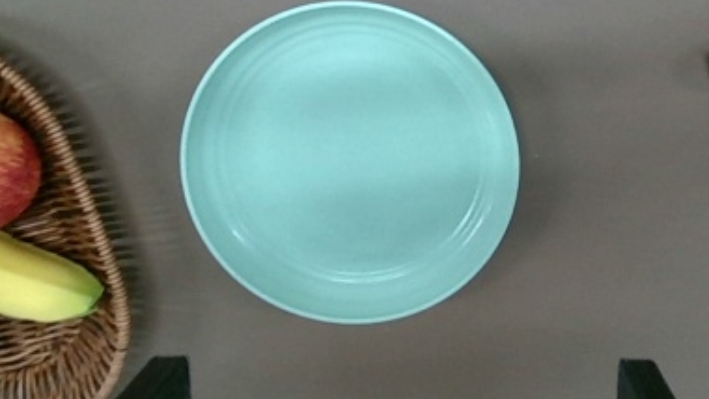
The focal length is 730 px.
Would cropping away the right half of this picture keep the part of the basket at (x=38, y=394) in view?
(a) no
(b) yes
b

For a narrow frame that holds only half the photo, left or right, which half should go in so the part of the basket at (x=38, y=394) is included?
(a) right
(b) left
b

